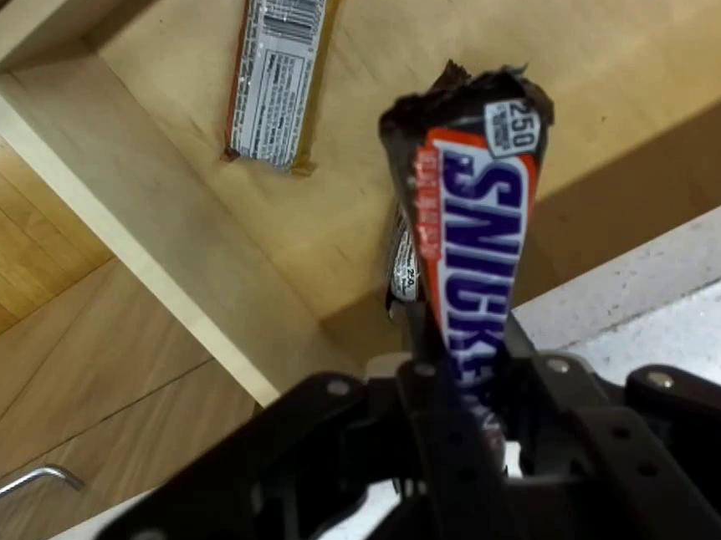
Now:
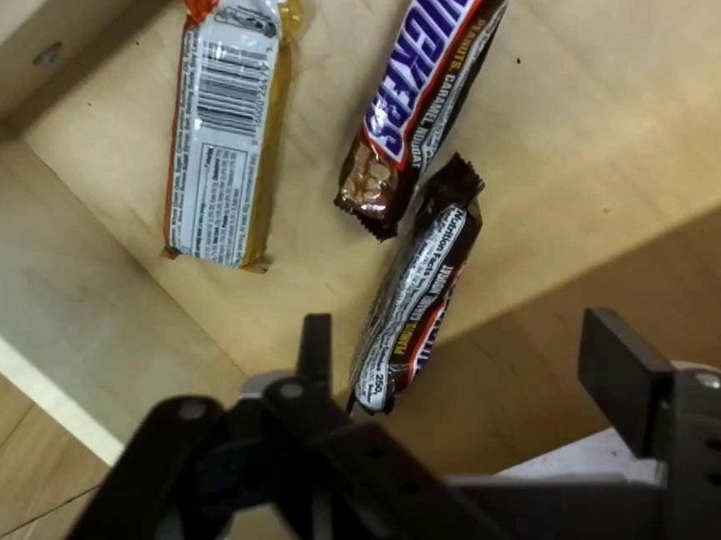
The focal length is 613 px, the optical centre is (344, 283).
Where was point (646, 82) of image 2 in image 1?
[639, 2]
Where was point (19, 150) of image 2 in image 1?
[97, 63]
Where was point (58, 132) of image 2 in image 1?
[131, 47]
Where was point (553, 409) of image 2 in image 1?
hidden
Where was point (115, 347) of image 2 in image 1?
[185, 233]
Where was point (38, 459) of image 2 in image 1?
[65, 392]
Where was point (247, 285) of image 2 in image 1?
[290, 190]
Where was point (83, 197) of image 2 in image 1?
[149, 109]
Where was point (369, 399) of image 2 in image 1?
[404, 292]
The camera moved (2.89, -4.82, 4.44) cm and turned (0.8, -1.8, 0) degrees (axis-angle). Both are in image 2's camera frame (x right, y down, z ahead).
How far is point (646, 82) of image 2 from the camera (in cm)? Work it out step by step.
Same point in image 1: (639, 2)
Lens distortion: small
Corrected for the turn = (639, 2) rotated by (-0.8, 1.8, 0) degrees = (661, 8)
Shift in y = 8 − 82 = -74 px
Pixels from centre = 8 − 283 = -275 px
Depth = (focal length × move down − pixels from centre × move ahead) / shift = (613 × (-4.82) − (-275) × 4.44) / (-74) = (-2954.66 − (-1221)) / (-74) = -1733.66 / (-74) = 23.4 cm
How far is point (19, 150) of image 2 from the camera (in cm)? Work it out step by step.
Same point in image 1: (97, 63)
Lens distortion: small
Corrected for the turn = (97, 63) rotated by (-0.8, 1.8, 0) degrees = (120, 75)
Shift in x = 120 − 19 = 101 px
Pixels from centre = 120 − 344 = -224 px
Depth = (focal length × move right − pixels from centre × move ahead) / shift = (613 × 2.89 − (-224) × 4.44) / 101 = (1771.57 − (-994.56)) / 101 = 2766.13 / 101 = 27.4 cm
